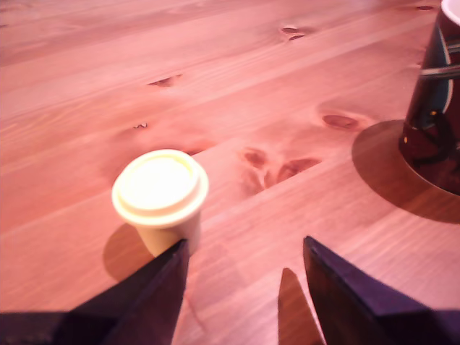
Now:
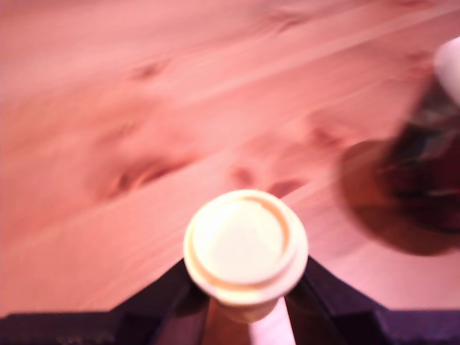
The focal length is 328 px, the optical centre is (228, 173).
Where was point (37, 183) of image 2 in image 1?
[56, 173]
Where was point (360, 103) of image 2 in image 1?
[374, 90]
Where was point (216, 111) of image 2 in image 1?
[227, 107]
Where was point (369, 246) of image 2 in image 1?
[396, 214]
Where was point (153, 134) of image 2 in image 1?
[166, 129]
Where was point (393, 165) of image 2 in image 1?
[413, 134]
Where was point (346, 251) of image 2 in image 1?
[369, 220]
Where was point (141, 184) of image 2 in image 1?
hidden
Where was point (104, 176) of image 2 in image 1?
[118, 165]
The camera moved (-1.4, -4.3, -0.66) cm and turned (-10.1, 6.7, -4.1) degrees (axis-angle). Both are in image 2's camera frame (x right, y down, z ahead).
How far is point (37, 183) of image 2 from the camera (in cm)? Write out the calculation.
Match in image 1: (56, 173)
Lens distortion: small
With the camera's turn undone = (56, 173) rotated by (10.1, -6.7, 4.1) degrees = (2, 97)
Parallax in y = 97 - 183 = -86 px
Pixels from centre = 97 - 173 = -76 px
Depth = (focal length * move down - pixels from centre * move ahead) / parallax = (328 * (-4.3) - (-76) * (-0.66)) / (-86) = (-1410.4 - 50.16) / (-86) = -1460.56 / (-86) = 17.0 cm
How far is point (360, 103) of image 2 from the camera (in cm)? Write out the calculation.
Match in image 1: (374, 90)
Lens distortion: small
With the camera's turn undone = (374, 90) rotated by (10.1, -6.7, 4.1) degrees = (345, 40)
Parallax in y = 40 - 103 = -63 px
Pixels from centre = 40 - 173 = -133 px
Depth = (focal length * move down - pixels from centre * move ahead) / parallax = (328 * (-4.3) - (-133) * (-0.66)) / (-63) = (-1410.4 - 87.78) / (-63) = -1498.18 / (-63) = 23.8 cm
